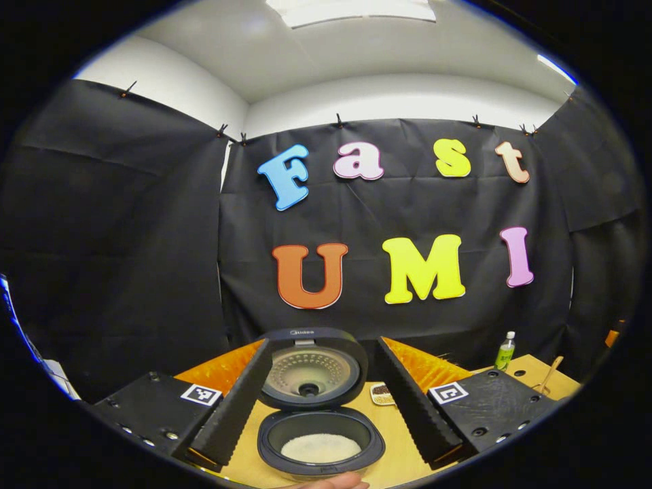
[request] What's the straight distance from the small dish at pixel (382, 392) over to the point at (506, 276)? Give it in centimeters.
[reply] My estimate is 74.6 centimetres.
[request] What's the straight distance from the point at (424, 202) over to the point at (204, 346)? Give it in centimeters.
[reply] My estimate is 119.3 centimetres.
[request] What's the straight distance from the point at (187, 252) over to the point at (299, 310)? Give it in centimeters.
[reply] My estimate is 55.3 centimetres.
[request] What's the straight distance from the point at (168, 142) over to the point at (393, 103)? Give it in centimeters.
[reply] My estimate is 147.7 centimetres.
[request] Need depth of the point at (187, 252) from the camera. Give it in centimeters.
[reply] Its depth is about 77.8 centimetres.
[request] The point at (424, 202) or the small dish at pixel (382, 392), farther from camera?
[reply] I think the point at (424, 202).
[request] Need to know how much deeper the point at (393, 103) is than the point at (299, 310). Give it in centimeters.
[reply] by 36.5 centimetres
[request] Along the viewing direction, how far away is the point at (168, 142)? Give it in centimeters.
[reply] Somewhere near 67.7 centimetres.
